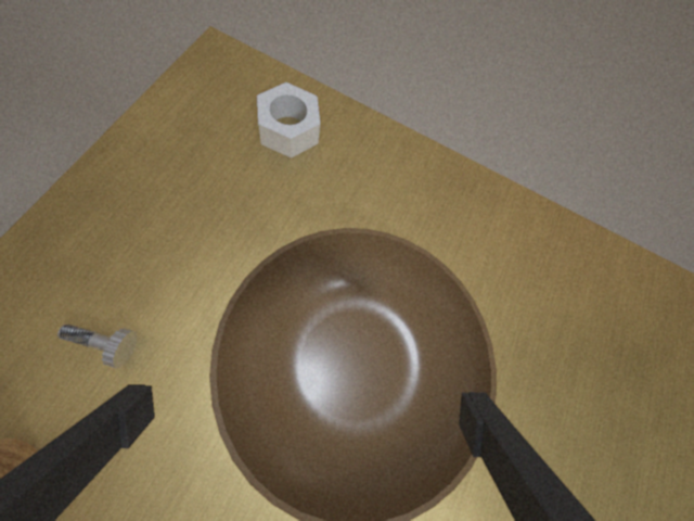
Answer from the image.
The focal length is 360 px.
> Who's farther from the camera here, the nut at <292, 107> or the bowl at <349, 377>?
Looks like the nut.
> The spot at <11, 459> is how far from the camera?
The spot at <11, 459> sits about 6.1 in away.
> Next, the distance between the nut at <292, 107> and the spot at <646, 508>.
12.6 in or so.
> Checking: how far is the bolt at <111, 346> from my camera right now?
About 6.8 in from the camera.
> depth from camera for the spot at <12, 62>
46.6 in, roughly.
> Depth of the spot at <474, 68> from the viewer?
The depth is 58.2 in.
